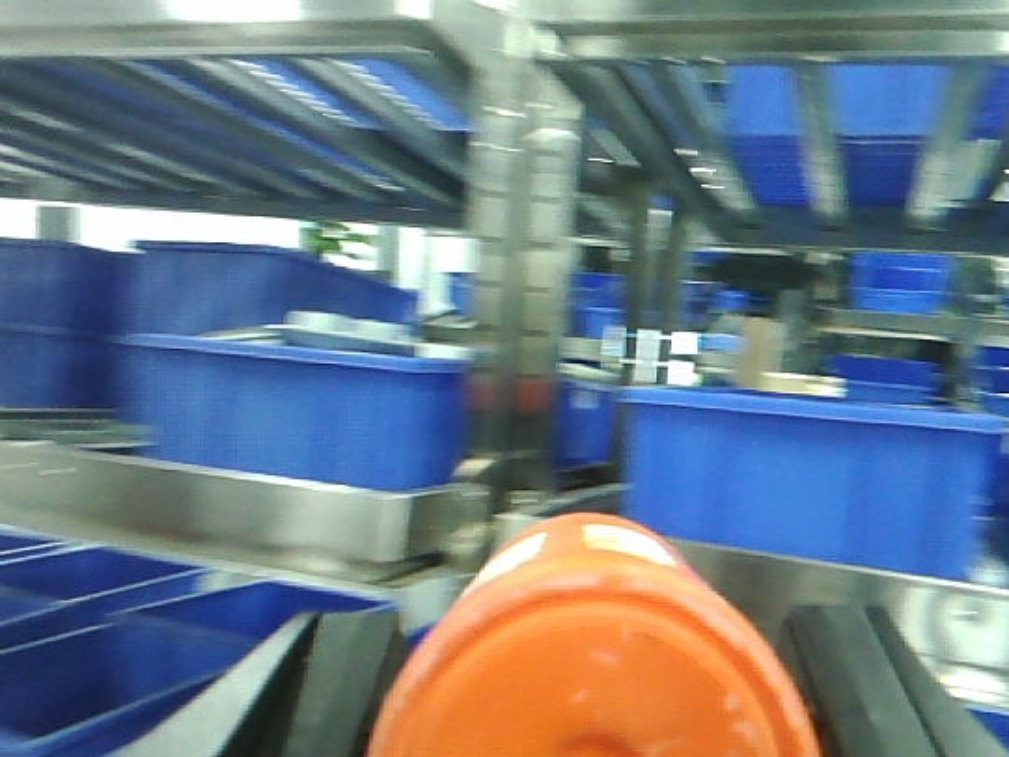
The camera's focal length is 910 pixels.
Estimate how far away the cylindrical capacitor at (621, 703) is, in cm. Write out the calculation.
Physical span ≈ 4.2 cm
Edge pixels: (383, 703), (804, 703)
Span in pixels = 804 − 383 = 421 px
Distance from the camera = focal length × physical span / span in pixels = 910 × 4.2 / 421 = 9.1 cm
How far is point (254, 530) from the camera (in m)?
1.064
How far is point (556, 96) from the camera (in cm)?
95.7
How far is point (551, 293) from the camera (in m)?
0.968
